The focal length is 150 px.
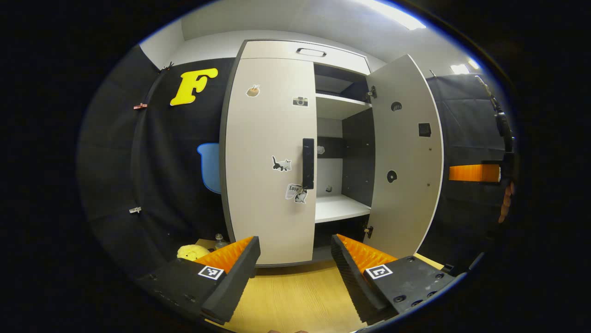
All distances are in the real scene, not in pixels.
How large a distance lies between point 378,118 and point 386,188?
0.913 feet

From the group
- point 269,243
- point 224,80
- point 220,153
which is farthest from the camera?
point 224,80

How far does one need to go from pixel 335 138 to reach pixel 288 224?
54.8 centimetres

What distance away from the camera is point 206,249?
527mm

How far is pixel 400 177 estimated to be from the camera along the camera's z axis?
361mm

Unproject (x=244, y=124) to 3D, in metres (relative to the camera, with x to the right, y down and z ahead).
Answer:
(-0.137, -0.137, 0.372)

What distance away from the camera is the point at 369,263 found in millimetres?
80

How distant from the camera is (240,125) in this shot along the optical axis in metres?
0.370

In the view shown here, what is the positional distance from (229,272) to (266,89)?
18.17 inches

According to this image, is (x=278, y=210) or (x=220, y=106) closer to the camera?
(x=278, y=210)

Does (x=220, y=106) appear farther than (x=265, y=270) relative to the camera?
Yes

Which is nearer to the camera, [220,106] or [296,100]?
[296,100]

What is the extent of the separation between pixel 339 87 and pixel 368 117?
0.834 ft

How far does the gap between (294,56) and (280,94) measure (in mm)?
206

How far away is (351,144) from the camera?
2.191 ft

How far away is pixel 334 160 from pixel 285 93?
1.600 ft

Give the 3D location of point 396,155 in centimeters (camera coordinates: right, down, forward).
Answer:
(31.3, -4.6, 37.5)

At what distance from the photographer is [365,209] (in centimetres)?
52.7

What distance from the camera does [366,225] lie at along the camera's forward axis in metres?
0.523

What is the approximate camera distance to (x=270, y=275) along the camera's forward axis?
479 mm

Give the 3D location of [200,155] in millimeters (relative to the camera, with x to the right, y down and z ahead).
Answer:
(-516, -84, 689)

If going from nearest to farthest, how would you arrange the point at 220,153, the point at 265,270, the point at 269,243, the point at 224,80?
the point at 220,153 → the point at 269,243 → the point at 265,270 → the point at 224,80

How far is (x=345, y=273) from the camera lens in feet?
0.277
